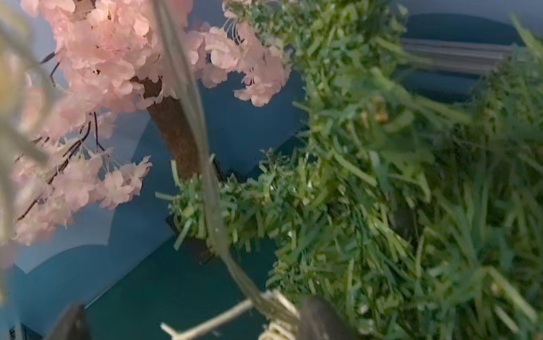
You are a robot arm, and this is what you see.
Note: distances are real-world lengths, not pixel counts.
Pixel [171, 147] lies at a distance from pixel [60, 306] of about 31.2 cm.
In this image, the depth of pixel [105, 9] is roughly 47.7 cm.
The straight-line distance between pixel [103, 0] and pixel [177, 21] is 9.1 cm.
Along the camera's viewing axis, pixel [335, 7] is 14.0 cm out.
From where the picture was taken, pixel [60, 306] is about 71.7 cm away.
